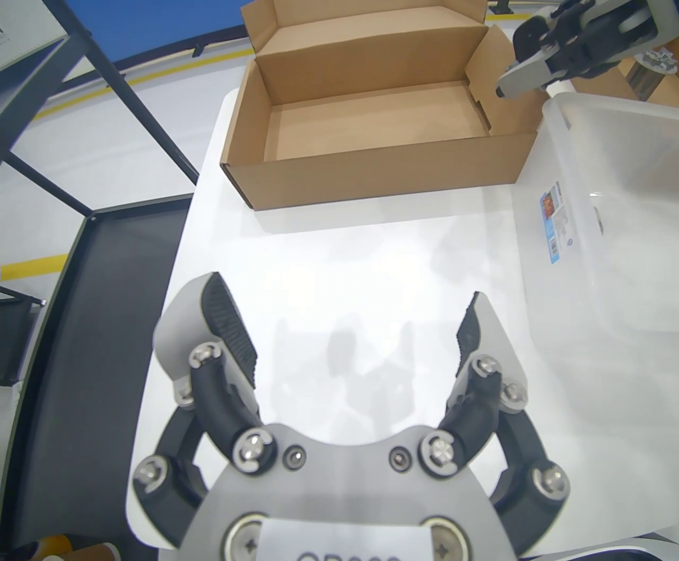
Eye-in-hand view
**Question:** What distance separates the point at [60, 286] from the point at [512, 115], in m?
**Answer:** ~0.831 m

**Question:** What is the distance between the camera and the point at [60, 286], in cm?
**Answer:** ~49.9 cm

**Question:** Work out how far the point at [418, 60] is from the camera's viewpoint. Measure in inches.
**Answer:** ~12.9 in

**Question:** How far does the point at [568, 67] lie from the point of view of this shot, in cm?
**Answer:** ~14.6 cm

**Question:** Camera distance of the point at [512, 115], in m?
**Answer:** ~0.260 m

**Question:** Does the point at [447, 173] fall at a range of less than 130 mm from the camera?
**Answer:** No

